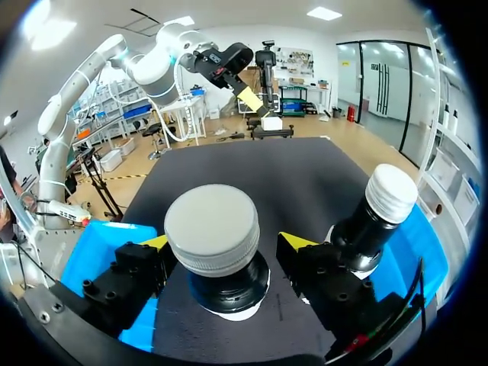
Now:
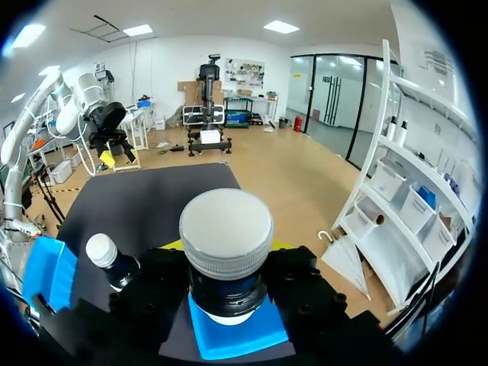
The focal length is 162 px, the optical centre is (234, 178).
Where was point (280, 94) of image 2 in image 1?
[331, 82]
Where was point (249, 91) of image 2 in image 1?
[301, 80]
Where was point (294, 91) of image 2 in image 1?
[344, 80]
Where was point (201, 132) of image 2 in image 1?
[263, 119]
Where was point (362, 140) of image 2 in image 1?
[412, 132]
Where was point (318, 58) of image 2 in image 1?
[363, 45]
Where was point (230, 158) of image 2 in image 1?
hidden
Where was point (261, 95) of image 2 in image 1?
[312, 84]
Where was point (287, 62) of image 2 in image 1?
[334, 50]
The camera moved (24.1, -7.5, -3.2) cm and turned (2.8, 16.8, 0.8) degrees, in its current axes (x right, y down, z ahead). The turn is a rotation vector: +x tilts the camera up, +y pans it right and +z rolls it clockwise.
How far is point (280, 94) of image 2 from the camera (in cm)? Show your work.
In image 1: (331, 82)
Lens distortion: too large to triangulate
Depth: about 418.0 cm
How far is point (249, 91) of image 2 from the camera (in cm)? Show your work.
In image 1: (301, 80)
Lens distortion: too large to triangulate
Depth: about 391.4 cm
